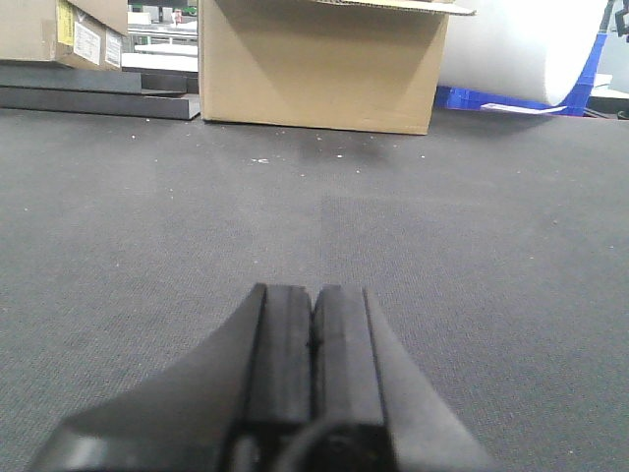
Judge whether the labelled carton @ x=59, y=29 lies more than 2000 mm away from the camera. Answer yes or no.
No
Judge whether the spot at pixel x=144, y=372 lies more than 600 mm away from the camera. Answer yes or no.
No
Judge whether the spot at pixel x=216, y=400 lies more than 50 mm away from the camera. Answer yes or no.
Yes
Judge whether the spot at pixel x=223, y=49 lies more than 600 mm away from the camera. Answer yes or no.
Yes
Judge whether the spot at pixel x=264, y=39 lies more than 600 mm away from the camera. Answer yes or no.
Yes
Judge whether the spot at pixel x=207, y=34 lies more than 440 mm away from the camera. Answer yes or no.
Yes
